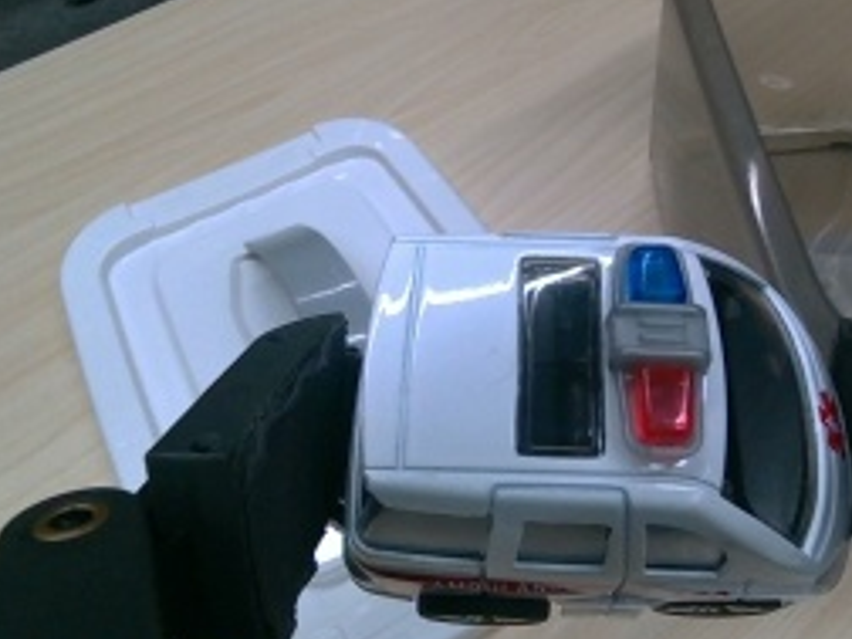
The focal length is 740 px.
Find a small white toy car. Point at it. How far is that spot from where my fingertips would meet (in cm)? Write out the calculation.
Where the fingertips would meet: pixel (590, 380), depth ≈ 11.4 cm
Small white toy car: pixel (600, 471), depth ≈ 7.6 cm
Forward = object depth − fingertip depth = 7.6 − 11.4 = -3.8 cm
Right of the fingertips ≈ -0.2 cm
Down from the fingertips ≈ 0.7 cm
Straight-line distance = √(forward² + right² + down²) = √((-3.8)² + (-0.2)² + 0.7²) = 3.9 cm
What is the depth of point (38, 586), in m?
0.06
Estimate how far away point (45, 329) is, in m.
0.31
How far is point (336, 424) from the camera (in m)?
0.09
